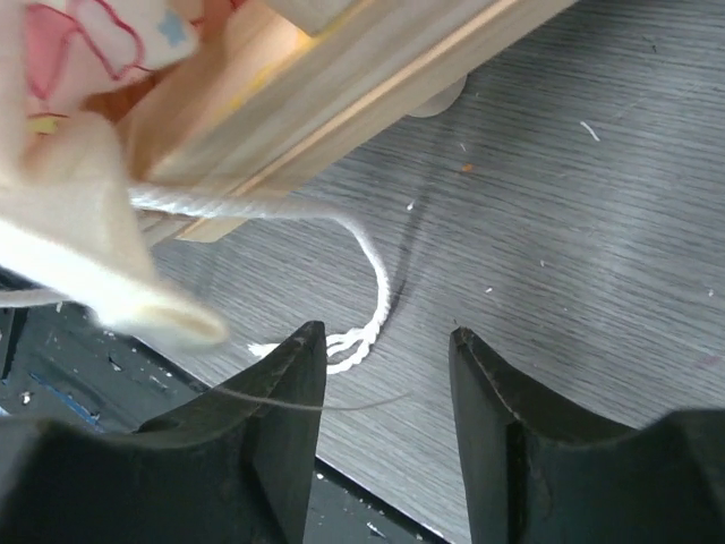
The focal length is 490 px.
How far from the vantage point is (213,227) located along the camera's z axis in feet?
0.47

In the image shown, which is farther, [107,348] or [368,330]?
[107,348]

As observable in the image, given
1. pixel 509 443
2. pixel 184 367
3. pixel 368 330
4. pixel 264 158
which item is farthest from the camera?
pixel 184 367

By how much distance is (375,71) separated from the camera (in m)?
0.10

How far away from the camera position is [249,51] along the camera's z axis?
3.66 inches

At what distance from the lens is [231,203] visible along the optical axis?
0.12 meters

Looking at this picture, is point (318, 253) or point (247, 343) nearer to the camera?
point (318, 253)

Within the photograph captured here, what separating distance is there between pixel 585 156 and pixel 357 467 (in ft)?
0.54

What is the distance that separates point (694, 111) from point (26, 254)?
0.19m

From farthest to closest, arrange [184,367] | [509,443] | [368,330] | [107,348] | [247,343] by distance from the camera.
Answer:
[107,348]
[184,367]
[247,343]
[368,330]
[509,443]

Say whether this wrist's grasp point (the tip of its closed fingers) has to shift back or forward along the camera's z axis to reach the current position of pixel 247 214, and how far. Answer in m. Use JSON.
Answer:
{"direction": "back", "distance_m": 0.021}

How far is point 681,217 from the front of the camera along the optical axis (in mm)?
159

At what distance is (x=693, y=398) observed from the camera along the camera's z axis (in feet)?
0.52

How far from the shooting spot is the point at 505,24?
3.92 inches

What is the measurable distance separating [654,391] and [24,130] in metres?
0.19

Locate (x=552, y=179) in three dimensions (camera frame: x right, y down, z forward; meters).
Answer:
(0.072, -0.035, 0.181)

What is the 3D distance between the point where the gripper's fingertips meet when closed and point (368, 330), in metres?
0.07

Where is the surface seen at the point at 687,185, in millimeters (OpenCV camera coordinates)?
(111, -30, 159)

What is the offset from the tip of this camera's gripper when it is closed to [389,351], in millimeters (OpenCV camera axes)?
(5, 16, 69)

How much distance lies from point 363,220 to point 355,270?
2.3 cm

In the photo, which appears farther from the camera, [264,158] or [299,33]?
[264,158]

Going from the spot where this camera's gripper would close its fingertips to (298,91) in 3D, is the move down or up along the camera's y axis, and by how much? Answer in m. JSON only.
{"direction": "up", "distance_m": 0.056}

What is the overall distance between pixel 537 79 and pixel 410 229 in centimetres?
7.7

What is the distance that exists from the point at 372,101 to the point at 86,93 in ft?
0.18

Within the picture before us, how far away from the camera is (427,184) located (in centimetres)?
20.8

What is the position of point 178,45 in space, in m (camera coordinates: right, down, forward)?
(-0.031, -0.038, 0.084)

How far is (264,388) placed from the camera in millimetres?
97
